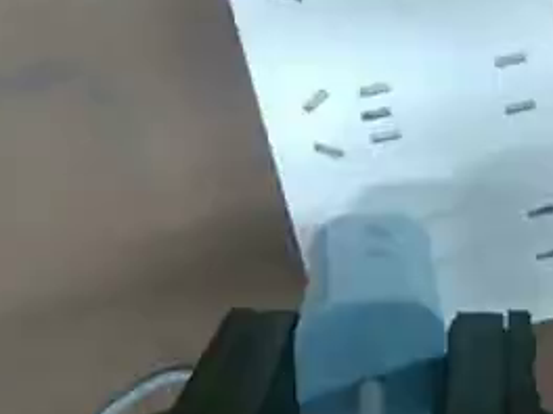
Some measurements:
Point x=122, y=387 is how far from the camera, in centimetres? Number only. 27
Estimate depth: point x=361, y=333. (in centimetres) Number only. 14
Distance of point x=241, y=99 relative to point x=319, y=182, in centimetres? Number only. 4
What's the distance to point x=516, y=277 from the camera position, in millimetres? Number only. 214
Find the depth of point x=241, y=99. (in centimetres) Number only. 23
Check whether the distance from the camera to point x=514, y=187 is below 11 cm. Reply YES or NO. NO
